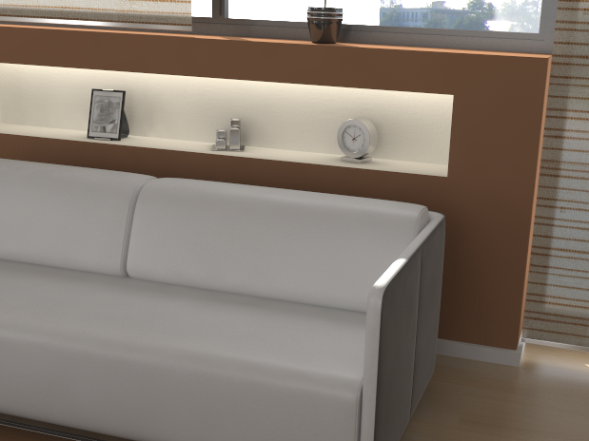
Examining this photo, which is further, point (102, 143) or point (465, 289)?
point (102, 143)

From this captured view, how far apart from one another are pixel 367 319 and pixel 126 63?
1.92 meters

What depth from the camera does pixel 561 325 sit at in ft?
10.8

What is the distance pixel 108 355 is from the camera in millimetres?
2503

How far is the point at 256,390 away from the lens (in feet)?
7.71

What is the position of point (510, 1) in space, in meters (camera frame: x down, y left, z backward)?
(-0.87, -0.86, -3.35)

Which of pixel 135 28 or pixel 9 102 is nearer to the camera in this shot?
pixel 135 28

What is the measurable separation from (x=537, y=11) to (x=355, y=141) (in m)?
0.88

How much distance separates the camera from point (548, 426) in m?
2.82

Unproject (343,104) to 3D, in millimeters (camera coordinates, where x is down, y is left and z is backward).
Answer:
(-492, -210, -3583)

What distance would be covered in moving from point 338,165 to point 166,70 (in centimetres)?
82

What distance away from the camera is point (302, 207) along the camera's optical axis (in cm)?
291

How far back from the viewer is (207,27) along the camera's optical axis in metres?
3.78

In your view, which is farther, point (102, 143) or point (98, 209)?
point (102, 143)

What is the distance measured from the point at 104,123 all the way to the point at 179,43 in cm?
57

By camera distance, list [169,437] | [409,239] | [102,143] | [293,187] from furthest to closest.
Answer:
[102,143]
[293,187]
[409,239]
[169,437]

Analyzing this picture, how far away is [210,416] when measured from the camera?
7.95 ft

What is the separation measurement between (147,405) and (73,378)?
25 centimetres

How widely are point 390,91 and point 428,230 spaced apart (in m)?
0.95

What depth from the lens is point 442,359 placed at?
3.35 metres

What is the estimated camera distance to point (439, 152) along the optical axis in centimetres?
348

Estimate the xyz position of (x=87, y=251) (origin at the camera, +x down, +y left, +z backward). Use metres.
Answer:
(0.11, 0.76, -3.14)

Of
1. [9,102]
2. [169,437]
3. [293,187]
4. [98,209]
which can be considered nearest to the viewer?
[169,437]
